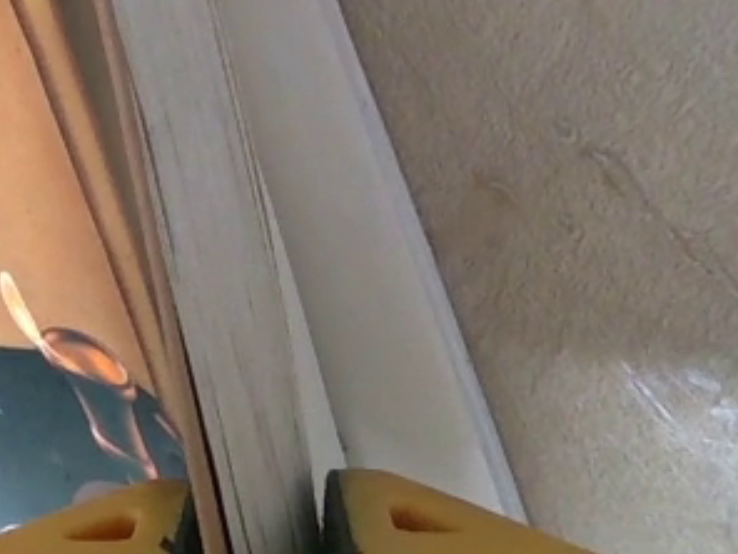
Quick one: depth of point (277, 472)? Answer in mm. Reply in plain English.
Point (277, 472) lies at roughly 86 mm from the camera.

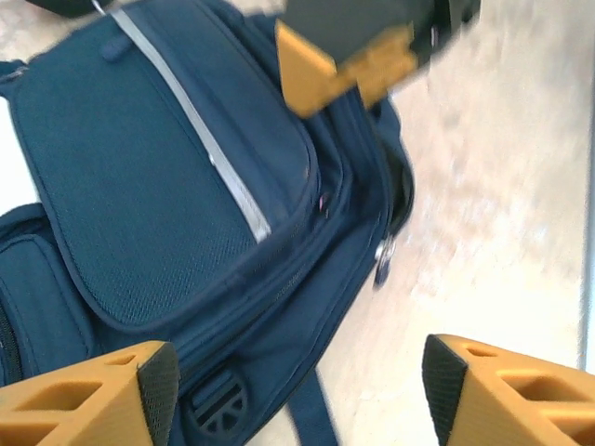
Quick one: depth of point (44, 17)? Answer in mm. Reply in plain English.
Point (44, 17) lies at roughly 442 mm from the camera.

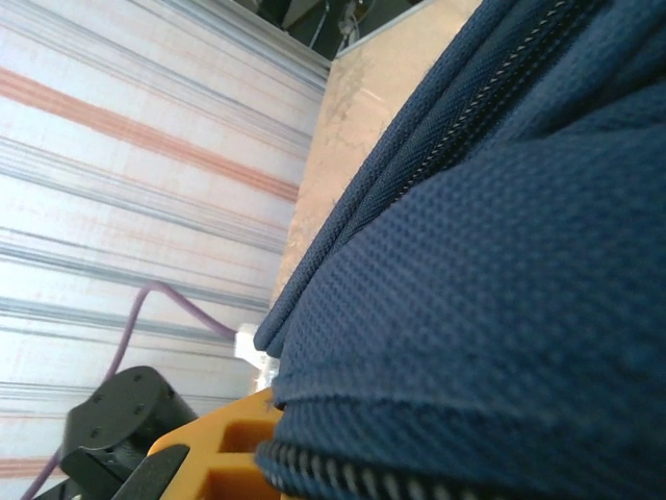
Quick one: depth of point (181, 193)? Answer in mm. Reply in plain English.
Point (181, 193) lies at roughly 690 mm from the camera.

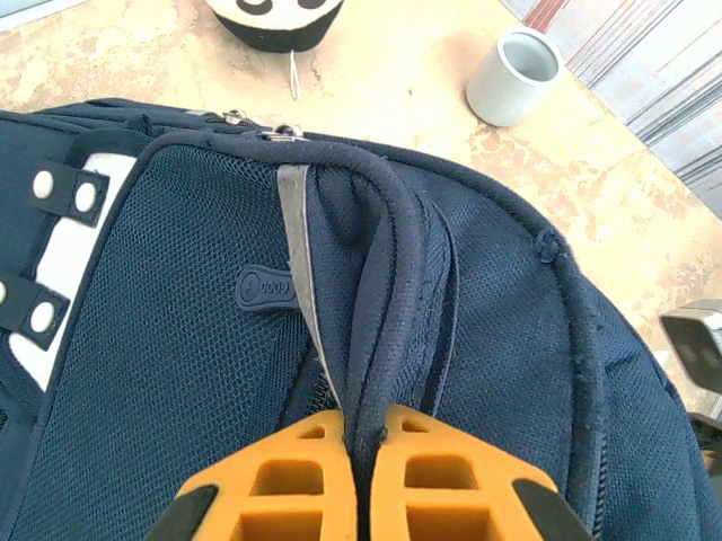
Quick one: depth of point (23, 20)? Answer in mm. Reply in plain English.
Point (23, 20) lies at roughly 387 mm from the camera.

